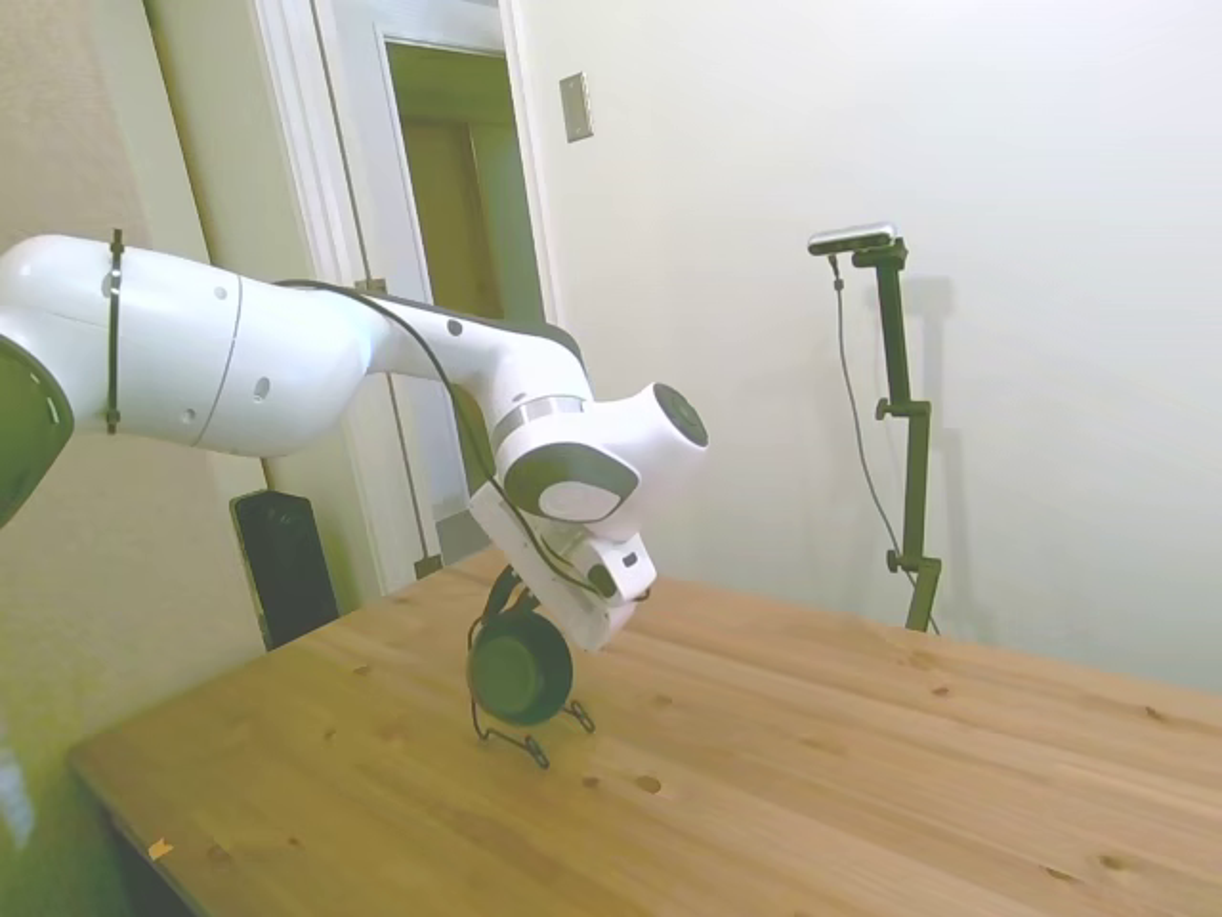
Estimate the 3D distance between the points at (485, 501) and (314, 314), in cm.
32.8
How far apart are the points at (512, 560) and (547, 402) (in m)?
0.227
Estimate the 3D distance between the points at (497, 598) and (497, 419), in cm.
25.7
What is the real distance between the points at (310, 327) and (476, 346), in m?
0.178
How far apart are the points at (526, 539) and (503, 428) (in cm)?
17.8
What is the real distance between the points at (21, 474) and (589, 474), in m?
0.345
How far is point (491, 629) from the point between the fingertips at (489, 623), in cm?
1.6
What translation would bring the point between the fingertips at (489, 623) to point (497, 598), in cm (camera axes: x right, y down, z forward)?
1.3, -3.3, -3.0
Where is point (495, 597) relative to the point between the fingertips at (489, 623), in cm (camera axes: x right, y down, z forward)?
1.1, -3.4, -2.9
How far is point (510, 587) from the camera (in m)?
0.778
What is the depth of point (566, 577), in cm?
72.9
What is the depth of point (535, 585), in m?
0.749
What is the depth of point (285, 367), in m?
0.437
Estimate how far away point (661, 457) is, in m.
0.616
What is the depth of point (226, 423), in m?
0.433
